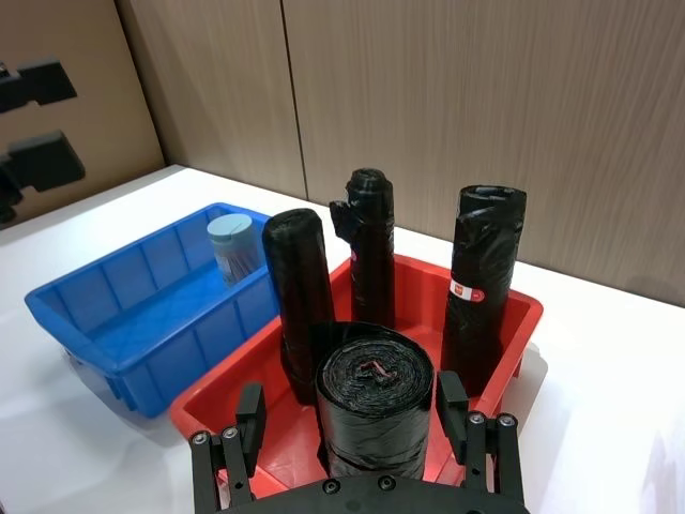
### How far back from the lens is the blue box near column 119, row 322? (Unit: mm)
About 455 millimeters.

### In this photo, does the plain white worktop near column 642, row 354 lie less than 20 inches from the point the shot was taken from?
yes

